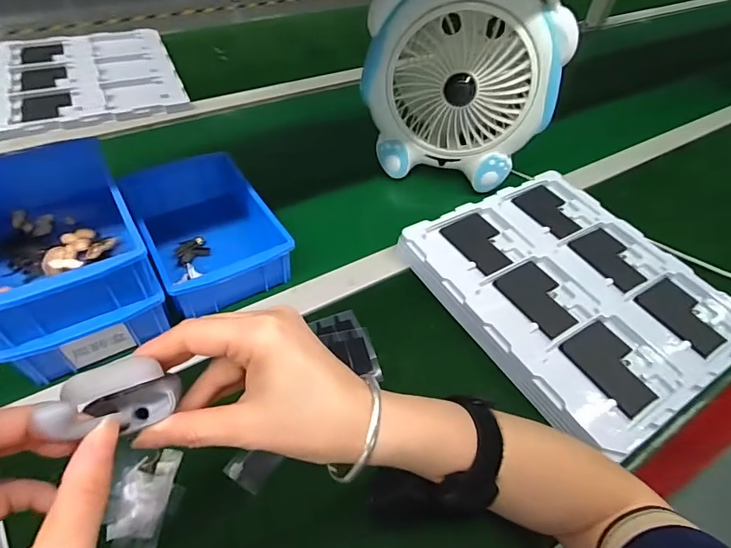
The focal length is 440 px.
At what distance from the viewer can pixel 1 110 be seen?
0.685 meters

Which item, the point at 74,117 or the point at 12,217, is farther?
the point at 74,117

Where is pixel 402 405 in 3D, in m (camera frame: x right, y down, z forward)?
(0.022, 0.078, 0.261)

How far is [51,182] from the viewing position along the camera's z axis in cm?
48.1

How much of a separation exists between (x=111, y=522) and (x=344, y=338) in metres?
0.246

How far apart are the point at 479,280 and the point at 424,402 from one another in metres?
0.253

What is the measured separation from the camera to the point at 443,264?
1.658 feet

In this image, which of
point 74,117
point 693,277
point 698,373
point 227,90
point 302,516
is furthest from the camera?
point 227,90

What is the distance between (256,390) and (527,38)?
0.518 metres

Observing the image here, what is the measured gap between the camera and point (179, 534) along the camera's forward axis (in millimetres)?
337

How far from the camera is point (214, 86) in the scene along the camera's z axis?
2.620ft

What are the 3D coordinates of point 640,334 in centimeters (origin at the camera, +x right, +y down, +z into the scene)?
(29.6, 6.4, 46.7)

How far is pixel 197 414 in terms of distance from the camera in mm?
218

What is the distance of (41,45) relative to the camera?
839 millimetres

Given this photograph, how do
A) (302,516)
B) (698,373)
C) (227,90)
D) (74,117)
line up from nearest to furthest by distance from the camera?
(302,516)
(698,373)
(74,117)
(227,90)

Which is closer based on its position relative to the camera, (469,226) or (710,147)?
(469,226)

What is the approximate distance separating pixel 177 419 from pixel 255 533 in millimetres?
182

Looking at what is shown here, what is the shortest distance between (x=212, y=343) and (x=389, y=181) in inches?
19.78

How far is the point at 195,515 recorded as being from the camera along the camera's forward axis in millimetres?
348

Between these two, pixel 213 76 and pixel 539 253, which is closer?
pixel 539 253

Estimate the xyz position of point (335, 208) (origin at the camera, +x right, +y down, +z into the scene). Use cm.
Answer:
(-4.6, -10.4, 69.7)

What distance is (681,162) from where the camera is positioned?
916 mm

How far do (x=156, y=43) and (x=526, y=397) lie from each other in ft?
3.061
